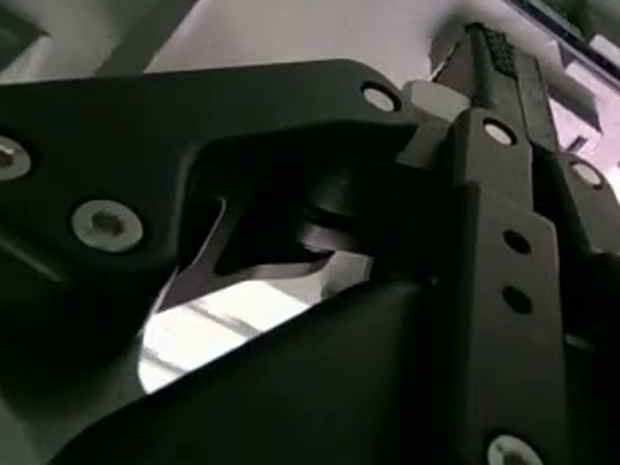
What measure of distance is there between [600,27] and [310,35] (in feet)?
0.295

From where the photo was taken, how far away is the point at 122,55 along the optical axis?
0.706ft

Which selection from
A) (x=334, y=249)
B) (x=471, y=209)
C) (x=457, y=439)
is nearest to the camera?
(x=457, y=439)

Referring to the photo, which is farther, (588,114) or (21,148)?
(588,114)

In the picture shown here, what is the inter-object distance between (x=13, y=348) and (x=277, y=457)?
0.091 ft

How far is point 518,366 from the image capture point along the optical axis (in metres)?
0.077

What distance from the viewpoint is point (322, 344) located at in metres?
0.081

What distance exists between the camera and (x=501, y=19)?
0.236m

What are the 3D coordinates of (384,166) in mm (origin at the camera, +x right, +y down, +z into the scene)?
(11, -10, 116)

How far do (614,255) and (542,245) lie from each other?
0.040ft

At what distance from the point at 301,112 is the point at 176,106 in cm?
1.7

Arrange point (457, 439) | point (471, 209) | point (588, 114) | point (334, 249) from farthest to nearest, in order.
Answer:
1. point (588, 114)
2. point (334, 249)
3. point (471, 209)
4. point (457, 439)

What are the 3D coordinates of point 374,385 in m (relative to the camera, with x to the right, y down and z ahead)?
(0.006, 0.014, 0.079)

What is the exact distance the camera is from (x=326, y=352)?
3.16 inches

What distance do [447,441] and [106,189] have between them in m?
0.041

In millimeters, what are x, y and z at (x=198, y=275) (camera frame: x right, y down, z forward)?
(-14, 5, 107)

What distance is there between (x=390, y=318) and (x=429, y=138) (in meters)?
0.046

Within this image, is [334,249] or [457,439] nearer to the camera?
[457,439]

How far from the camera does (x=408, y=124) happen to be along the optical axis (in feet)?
0.395

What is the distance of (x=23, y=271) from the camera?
7.5 centimetres

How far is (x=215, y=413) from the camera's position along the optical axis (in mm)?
70

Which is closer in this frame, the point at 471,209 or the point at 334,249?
the point at 471,209

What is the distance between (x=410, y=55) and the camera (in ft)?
0.817
